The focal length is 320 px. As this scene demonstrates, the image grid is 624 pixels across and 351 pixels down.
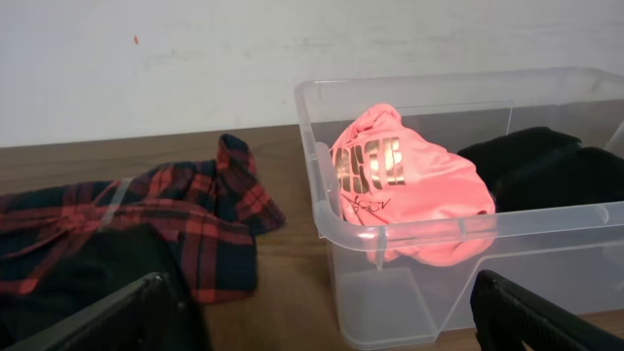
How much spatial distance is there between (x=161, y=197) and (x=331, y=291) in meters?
0.198

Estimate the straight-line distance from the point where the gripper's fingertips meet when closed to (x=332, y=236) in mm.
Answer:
74

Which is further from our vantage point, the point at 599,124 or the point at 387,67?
the point at 387,67

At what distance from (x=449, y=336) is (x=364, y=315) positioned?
0.088 meters

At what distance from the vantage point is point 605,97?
37.2 centimetres

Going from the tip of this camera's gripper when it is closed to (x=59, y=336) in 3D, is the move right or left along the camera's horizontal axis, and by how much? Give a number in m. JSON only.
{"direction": "left", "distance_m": 0.048}

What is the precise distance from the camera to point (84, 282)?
23.4 centimetres

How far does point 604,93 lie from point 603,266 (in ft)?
0.875

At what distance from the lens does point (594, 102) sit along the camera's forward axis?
1.264 ft

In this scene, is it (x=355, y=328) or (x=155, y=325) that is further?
(x=355, y=328)

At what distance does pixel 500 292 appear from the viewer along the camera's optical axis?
78 millimetres

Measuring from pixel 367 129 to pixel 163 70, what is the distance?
0.389 meters

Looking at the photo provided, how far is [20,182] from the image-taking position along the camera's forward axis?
0.470 m

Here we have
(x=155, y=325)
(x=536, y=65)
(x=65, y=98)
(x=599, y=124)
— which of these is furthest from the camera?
(x=536, y=65)

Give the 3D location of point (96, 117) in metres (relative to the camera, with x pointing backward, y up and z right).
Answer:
(-0.574, 0.108, -0.400)

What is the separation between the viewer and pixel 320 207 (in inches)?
7.02

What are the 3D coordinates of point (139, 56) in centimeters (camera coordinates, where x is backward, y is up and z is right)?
(-53.5, 20.5, -29.8)

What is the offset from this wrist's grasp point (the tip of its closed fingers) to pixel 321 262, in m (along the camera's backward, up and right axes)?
(-0.230, -0.055, 0.008)

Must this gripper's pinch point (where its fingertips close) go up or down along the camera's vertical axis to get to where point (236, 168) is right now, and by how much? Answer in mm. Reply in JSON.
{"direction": "up", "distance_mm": 44}

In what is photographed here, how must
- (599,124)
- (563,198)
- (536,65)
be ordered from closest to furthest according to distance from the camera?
1. (563,198)
2. (599,124)
3. (536,65)

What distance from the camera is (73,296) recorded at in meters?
0.229

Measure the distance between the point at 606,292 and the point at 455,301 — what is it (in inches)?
5.01

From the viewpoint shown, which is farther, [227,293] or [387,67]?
[387,67]

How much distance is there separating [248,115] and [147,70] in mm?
187

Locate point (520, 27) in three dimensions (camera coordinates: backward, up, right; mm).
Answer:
(-587, 278, 385)

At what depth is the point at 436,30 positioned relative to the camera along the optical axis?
1.875 ft

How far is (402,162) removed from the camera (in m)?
0.348
